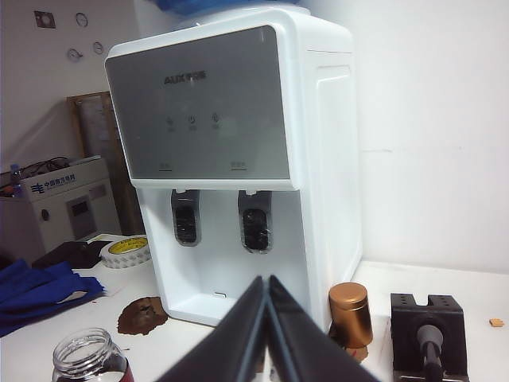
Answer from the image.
### my fingertips and the dispenser at 239,104: how far apart in meters? Leave out the unit.
0.296

### What is the current distance between the fingertips and the bottle at 86,359 in meters? Leave out the unit.
0.259

